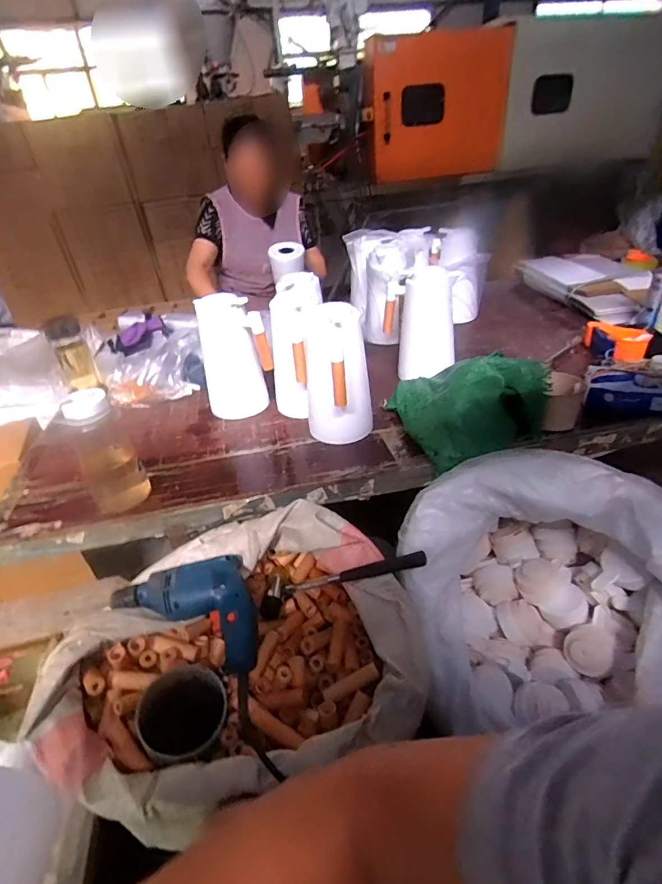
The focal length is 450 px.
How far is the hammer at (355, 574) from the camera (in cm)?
69.2
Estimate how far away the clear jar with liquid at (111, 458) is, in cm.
72.9
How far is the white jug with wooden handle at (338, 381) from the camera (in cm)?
86.4
